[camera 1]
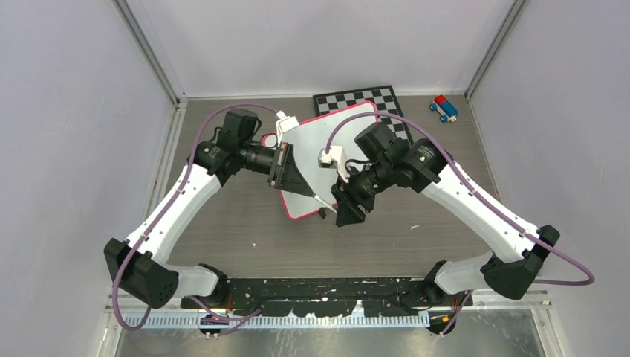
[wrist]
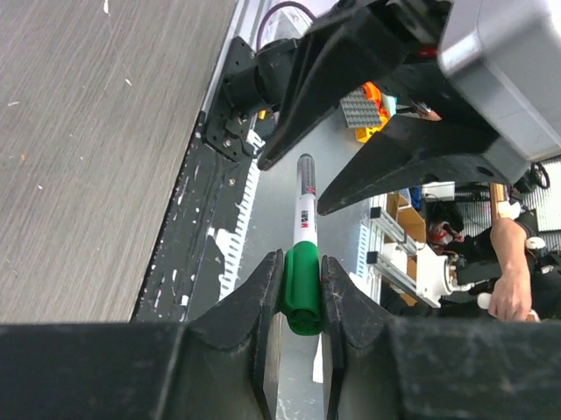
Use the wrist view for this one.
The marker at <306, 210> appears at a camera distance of 17.4 centimeters.
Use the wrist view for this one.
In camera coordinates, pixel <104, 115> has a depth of 41.9 centimeters.
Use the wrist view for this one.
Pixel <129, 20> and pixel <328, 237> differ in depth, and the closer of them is pixel <129, 20>.
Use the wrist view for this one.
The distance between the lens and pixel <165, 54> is 49.2 centimeters.
